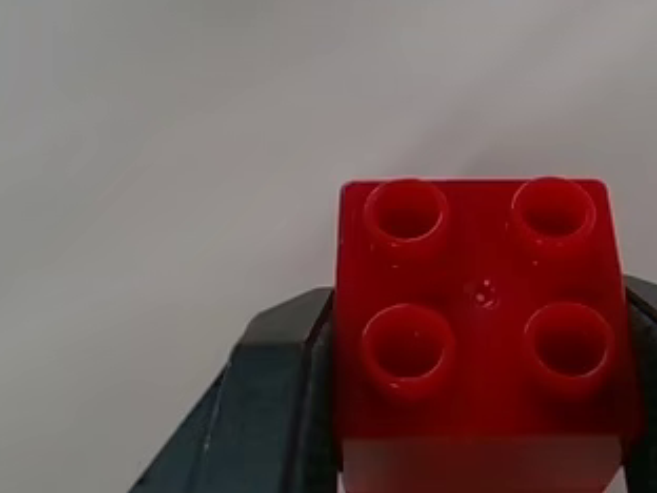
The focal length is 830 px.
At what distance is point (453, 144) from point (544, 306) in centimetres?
7.0

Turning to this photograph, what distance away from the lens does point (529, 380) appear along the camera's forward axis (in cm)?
7.8

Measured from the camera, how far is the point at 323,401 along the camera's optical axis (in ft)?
0.247

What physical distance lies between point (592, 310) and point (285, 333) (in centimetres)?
2.9

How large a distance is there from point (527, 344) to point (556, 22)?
9.9 centimetres

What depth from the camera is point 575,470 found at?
0.279 ft

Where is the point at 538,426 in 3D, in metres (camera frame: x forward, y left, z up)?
(0.076, -0.020, -0.017)

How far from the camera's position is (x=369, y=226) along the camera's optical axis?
0.086 meters

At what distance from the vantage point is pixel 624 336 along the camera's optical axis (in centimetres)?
7.9

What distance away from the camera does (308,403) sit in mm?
70

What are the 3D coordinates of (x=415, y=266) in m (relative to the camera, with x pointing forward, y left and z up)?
(0.086, -0.009, -0.002)

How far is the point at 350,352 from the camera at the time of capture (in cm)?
8.3

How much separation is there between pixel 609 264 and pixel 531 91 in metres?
0.072

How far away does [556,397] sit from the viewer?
3.01 inches

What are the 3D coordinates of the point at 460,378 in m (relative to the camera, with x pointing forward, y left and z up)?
(0.079, -0.013, -0.013)

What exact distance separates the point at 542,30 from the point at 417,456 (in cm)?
10.2

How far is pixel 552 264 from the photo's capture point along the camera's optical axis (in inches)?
3.30
